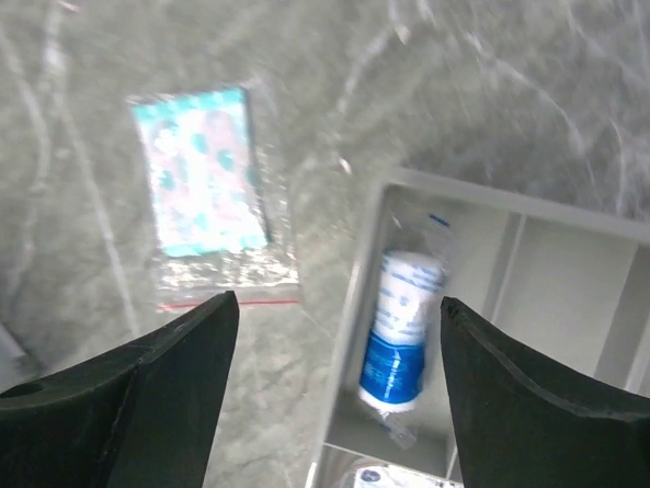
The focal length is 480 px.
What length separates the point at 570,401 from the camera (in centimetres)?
6.7

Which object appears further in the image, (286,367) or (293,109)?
(286,367)

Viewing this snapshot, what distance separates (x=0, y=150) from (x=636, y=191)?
0.369m

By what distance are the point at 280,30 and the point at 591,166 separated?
177 mm

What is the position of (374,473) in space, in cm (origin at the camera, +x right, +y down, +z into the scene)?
(2.9, 13.2, 27.1)

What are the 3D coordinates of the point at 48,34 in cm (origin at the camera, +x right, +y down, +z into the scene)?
(-16.2, -12.3, 28.8)

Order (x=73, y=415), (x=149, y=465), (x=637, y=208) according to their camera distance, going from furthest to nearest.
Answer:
1. (x=637, y=208)
2. (x=149, y=465)
3. (x=73, y=415)

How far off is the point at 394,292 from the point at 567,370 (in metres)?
0.148

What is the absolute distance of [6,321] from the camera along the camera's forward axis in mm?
328

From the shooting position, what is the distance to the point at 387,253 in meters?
0.243

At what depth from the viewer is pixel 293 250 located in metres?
0.274

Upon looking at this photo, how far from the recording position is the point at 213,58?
0.879 feet

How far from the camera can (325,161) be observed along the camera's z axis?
0.262 metres

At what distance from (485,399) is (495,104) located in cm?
18.5

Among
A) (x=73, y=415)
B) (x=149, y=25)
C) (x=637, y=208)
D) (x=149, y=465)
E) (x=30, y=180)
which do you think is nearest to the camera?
(x=73, y=415)

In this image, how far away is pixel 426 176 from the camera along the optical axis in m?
0.222

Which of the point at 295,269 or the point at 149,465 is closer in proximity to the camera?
the point at 149,465

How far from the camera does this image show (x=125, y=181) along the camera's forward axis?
0.292 m

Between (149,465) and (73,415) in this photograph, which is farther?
(149,465)

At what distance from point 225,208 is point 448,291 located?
134 millimetres

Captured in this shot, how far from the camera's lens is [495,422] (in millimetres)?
87

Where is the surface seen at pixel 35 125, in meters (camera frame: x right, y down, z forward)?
(-0.176, -0.072, 0.300)

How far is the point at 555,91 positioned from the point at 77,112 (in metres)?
0.270
